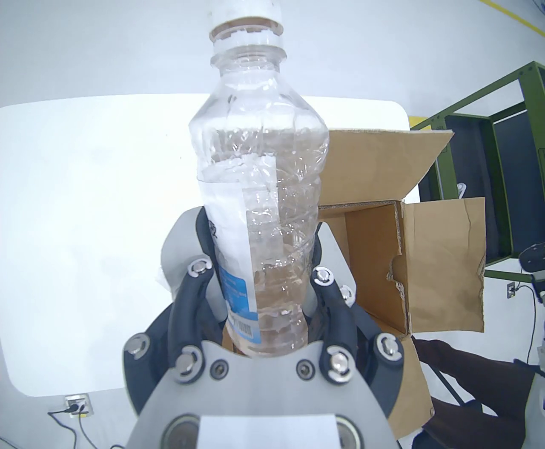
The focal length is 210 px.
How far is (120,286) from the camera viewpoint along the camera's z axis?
0.391 meters

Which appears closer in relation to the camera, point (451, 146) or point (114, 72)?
point (451, 146)

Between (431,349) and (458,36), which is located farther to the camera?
(458,36)

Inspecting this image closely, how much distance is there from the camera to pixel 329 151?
0.750 feet

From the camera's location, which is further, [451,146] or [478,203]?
[451,146]

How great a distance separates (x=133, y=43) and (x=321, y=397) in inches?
59.55

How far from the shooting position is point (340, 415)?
4.8 cm

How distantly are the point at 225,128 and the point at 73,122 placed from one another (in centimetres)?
51.2

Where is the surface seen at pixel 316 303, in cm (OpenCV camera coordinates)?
(2.2, 3.4, 8.7)

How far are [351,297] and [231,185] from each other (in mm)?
69

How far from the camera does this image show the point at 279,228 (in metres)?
0.091

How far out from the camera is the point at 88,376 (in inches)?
14.55

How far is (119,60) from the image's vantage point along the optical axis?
94.5cm

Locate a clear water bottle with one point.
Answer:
(259, 160)

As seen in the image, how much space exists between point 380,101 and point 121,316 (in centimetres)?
80.2

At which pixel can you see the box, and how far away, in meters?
(439, 263), 0.331 meters

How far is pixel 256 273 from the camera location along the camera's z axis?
9.8 centimetres

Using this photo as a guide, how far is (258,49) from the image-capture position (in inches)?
2.96

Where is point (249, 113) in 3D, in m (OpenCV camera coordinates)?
(-0.006, -0.042, 0.074)
